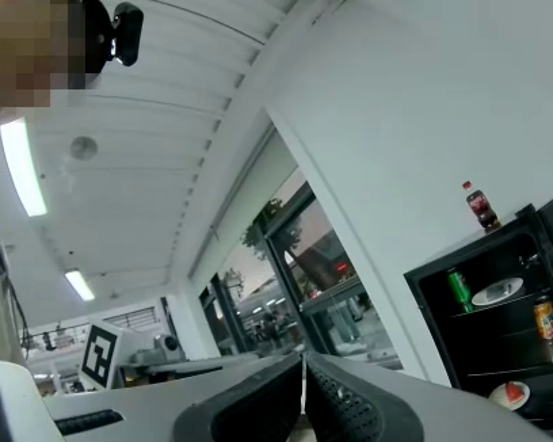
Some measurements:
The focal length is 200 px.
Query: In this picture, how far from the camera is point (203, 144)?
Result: ~2.11 metres.
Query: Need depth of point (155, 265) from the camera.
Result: ~3.39 metres.
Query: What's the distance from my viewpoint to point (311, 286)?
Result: ~1.61 metres.
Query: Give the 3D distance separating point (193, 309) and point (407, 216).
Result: ~3.67 metres.
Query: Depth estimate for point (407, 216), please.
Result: ~0.78 metres.
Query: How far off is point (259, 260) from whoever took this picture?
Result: ~2.11 metres.
